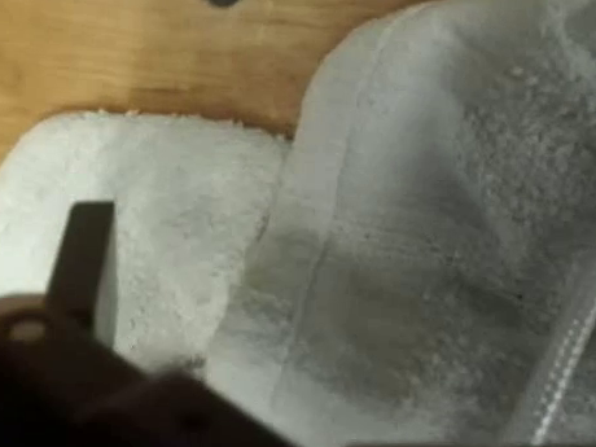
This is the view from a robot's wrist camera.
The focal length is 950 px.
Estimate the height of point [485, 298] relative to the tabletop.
0.029 metres.
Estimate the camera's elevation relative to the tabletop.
0.207 metres.
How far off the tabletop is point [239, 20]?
0.000 metres.
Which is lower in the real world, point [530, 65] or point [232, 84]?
Point [232, 84].
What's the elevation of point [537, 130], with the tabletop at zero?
0.022 metres.
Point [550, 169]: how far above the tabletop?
0.023 metres.
